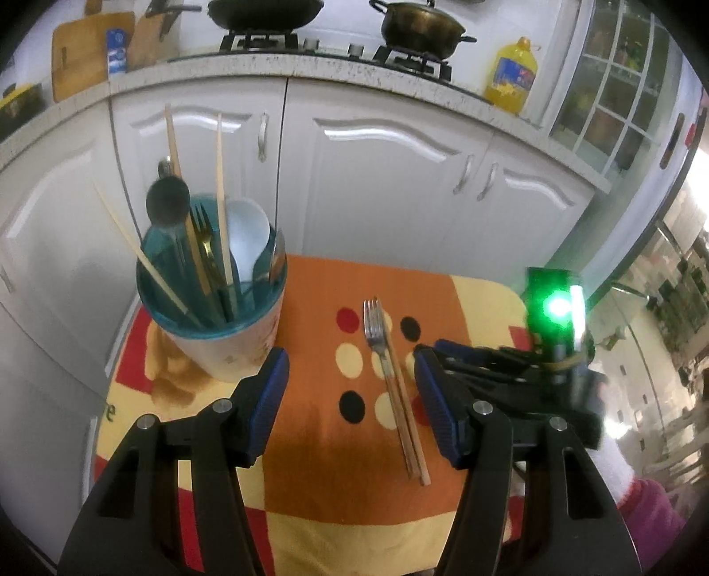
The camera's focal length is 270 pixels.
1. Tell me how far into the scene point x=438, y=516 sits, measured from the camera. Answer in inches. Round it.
7 inches
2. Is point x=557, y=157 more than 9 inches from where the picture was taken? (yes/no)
yes
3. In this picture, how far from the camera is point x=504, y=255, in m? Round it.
0.76 meters
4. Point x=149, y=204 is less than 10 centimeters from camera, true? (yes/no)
no
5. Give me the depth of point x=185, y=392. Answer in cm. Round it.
23 centimeters
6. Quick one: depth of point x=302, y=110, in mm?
446 millimeters
